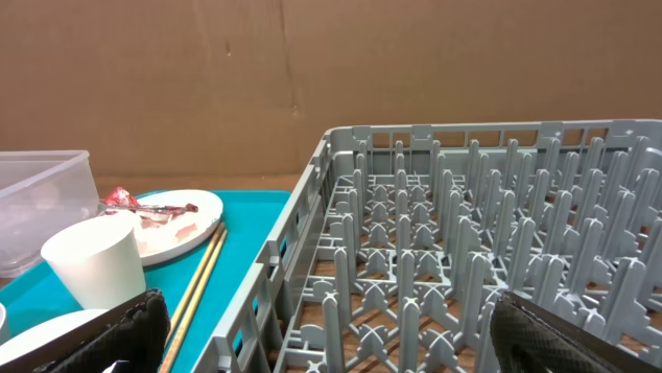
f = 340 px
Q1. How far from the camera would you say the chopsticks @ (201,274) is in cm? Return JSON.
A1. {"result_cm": 39.1}

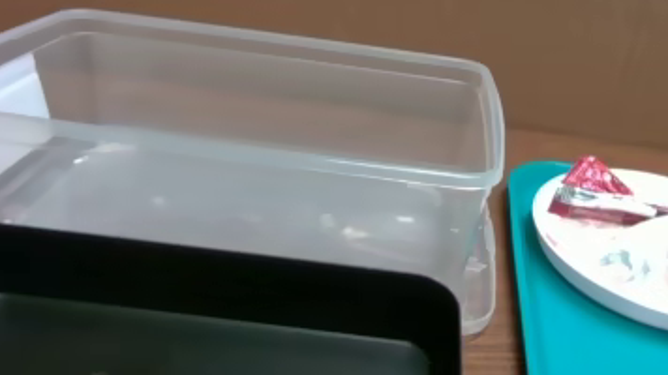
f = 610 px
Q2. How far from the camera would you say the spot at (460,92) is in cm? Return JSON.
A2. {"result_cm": 44.4}

